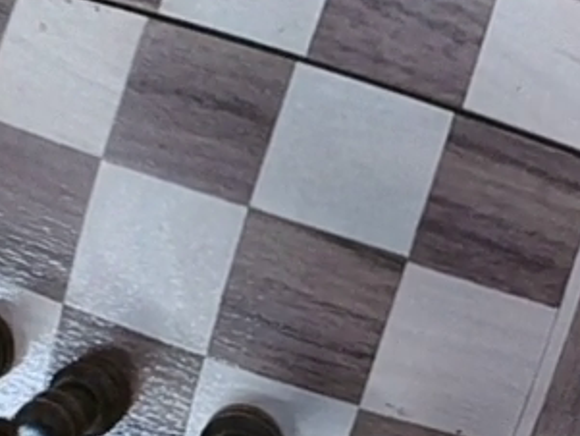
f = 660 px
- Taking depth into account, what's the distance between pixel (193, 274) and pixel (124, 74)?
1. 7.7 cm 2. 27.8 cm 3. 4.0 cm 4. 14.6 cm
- 3. 4.0 cm
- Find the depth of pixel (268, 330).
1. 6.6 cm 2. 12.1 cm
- 2. 12.1 cm
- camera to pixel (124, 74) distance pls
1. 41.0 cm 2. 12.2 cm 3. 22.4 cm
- 2. 12.2 cm
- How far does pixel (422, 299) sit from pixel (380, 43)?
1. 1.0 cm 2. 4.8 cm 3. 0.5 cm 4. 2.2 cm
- 2. 4.8 cm
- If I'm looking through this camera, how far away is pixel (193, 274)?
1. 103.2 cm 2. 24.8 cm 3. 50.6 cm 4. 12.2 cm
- 4. 12.2 cm
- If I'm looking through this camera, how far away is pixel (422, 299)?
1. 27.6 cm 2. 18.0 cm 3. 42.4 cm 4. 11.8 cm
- 4. 11.8 cm
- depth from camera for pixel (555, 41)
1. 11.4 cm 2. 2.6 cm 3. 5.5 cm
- 1. 11.4 cm
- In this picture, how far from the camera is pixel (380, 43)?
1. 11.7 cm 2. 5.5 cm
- 1. 11.7 cm
